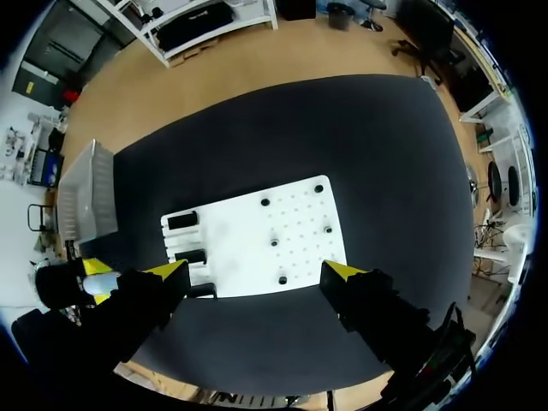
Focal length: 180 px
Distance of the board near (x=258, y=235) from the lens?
10.5 inches.
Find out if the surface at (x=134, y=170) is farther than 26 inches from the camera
No.
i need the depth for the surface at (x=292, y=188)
10.4 inches.
